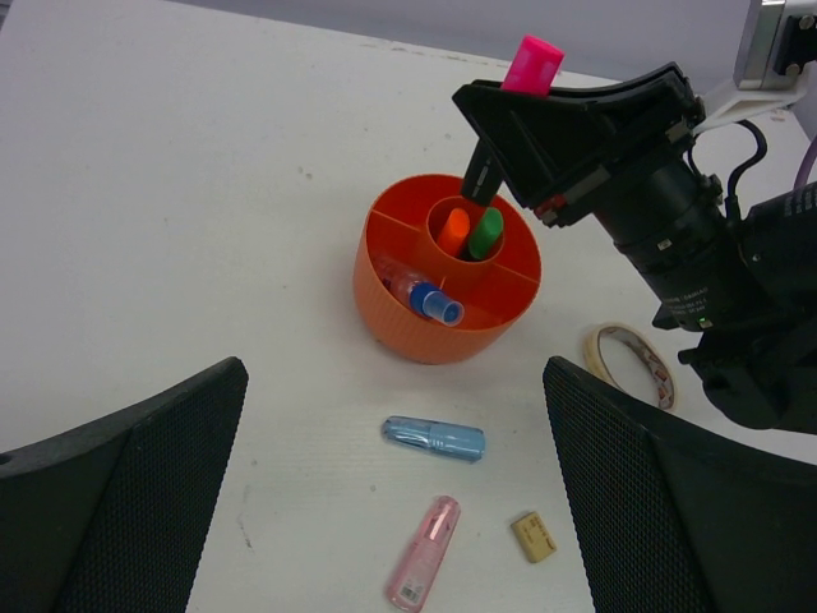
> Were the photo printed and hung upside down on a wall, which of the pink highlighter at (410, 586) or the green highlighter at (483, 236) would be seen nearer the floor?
the green highlighter
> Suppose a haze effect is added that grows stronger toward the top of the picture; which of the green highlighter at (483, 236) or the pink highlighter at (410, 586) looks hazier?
the green highlighter
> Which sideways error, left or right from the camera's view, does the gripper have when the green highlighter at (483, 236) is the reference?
left
